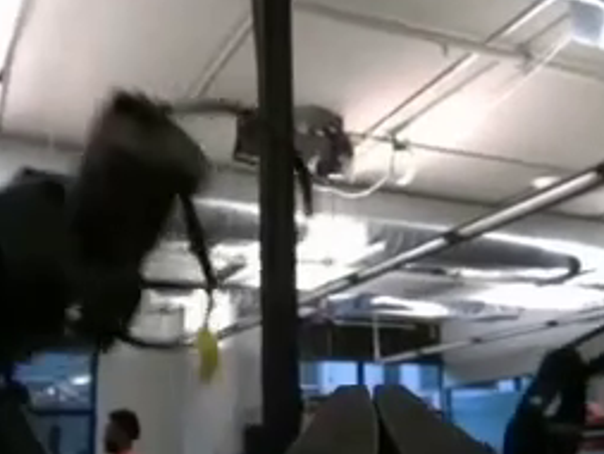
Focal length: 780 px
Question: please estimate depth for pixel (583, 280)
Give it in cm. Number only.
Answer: 529.1

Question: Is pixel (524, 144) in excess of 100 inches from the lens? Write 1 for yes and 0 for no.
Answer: 1

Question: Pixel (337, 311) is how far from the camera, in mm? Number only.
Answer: 5013

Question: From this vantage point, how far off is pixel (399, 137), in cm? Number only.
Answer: 431.5

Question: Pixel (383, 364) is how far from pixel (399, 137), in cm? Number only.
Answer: 151.8

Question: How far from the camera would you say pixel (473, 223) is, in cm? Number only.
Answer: 497.8

